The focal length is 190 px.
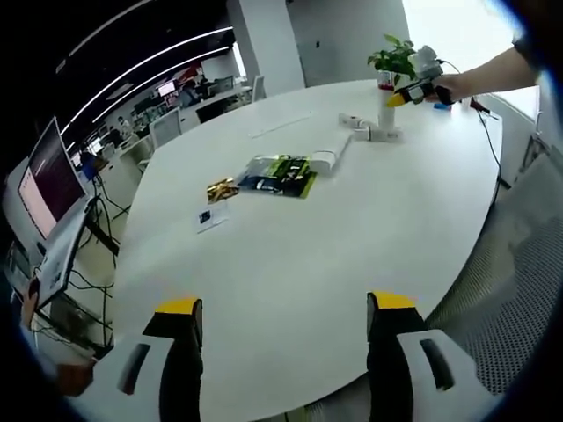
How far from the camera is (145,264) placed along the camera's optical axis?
10.35 inches

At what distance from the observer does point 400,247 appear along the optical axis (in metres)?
0.195

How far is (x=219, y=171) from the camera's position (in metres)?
0.423

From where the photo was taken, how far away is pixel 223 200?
1.096ft

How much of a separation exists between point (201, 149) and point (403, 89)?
2.070ft

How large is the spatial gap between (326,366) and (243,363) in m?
0.084

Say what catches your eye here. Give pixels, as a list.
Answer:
- potted plant (392, 66)

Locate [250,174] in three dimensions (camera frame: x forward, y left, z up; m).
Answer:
(0.368, 0.070, 0.073)

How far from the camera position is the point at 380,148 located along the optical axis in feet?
1.165

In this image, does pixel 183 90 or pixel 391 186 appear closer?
pixel 391 186

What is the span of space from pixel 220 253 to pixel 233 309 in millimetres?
88

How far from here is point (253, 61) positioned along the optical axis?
217.9 cm

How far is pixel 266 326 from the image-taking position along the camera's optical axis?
0.168 meters

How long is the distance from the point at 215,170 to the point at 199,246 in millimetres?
230

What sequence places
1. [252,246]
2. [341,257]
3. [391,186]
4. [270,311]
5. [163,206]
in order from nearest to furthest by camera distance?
[270,311], [341,257], [252,246], [391,186], [163,206]

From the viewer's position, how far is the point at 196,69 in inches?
146.18

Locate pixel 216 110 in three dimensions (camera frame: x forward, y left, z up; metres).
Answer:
(2.904, 1.253, 1.849)
